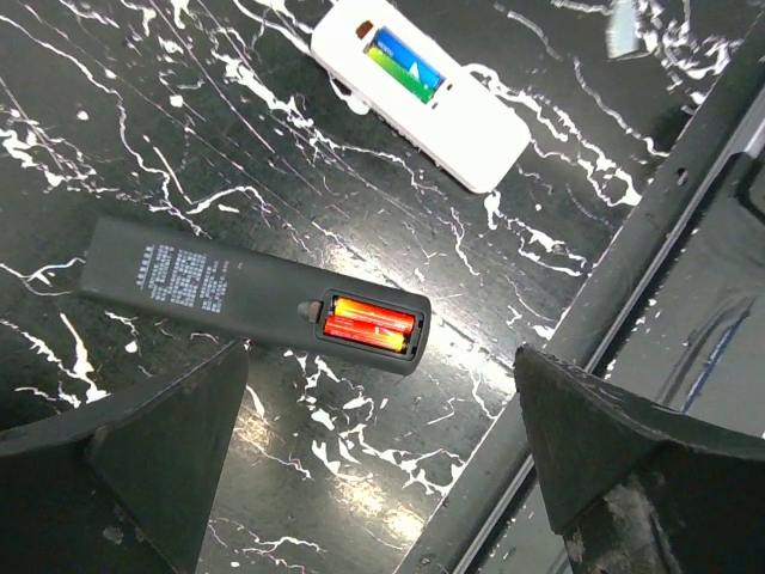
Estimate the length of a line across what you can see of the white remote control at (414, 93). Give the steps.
Real span: about 5.0 cm
Edges: (389, 124), (448, 55)
Span in the image = sqrt((448 - 389)^2 + (124 - 55)^2) = 91 px
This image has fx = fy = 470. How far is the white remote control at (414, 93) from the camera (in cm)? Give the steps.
Depth = focal length * real span / span in the image = 470 * 5.0 / 91 = 25.8 cm
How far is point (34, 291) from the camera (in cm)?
24.2
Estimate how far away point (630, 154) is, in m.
0.30
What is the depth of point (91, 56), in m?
0.25
